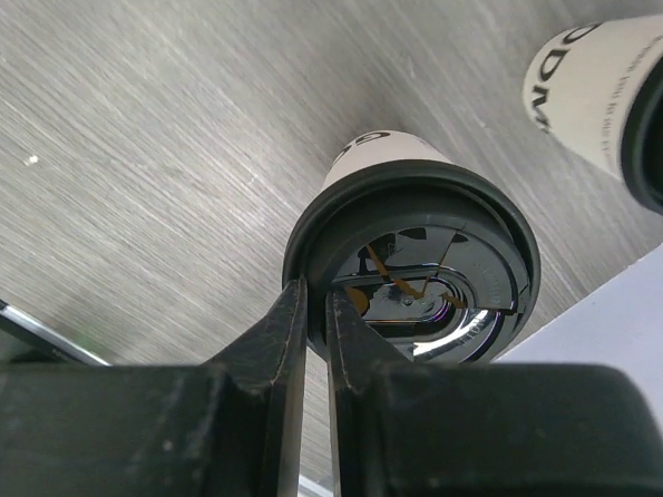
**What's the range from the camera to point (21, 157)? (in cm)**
I'd say 24.3 centimeters.

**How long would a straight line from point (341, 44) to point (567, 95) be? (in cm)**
Just about 12.2 centimeters.

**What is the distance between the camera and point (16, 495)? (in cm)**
Close to 2.8 centimeters.

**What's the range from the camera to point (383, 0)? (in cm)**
About 23.3 centimeters.

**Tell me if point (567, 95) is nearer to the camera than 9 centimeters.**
No.

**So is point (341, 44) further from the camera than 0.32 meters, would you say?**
No.

